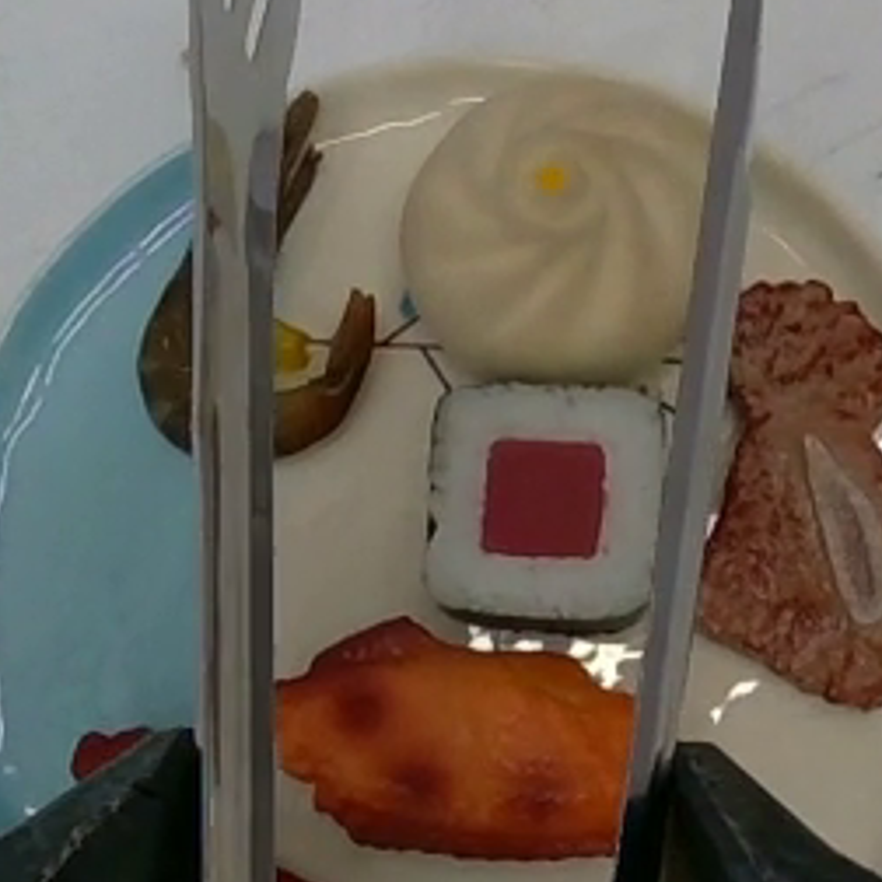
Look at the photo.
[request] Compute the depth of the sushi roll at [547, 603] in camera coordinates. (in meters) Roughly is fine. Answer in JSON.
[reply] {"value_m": 0.24}
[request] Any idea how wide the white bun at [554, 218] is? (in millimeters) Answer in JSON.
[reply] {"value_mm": 53}
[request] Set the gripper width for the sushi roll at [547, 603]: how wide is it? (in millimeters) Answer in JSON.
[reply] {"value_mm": 40}
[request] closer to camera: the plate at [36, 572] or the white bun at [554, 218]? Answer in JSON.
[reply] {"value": "white bun"}
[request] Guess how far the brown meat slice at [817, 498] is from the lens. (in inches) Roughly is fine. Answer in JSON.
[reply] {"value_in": 10}
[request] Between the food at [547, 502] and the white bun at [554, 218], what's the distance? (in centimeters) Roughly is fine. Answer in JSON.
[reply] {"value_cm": 5}
